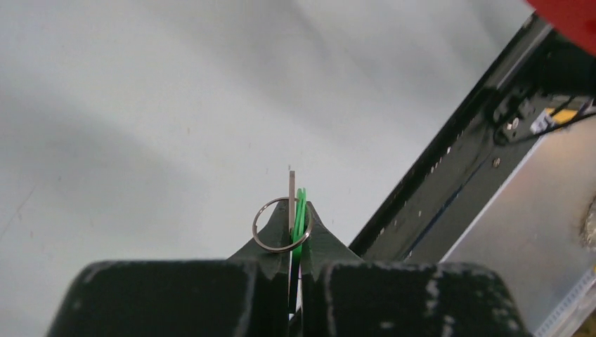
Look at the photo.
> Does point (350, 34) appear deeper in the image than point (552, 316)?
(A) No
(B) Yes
(A) No
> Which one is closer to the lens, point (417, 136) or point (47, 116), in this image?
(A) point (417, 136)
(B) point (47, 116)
(B) point (47, 116)
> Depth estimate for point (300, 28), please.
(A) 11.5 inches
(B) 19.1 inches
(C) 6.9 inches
(A) 11.5 inches
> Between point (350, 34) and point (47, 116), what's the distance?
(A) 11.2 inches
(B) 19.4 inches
(A) 11.2 inches
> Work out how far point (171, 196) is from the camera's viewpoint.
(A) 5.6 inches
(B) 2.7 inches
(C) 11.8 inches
(C) 11.8 inches
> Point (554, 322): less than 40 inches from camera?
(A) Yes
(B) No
(A) Yes
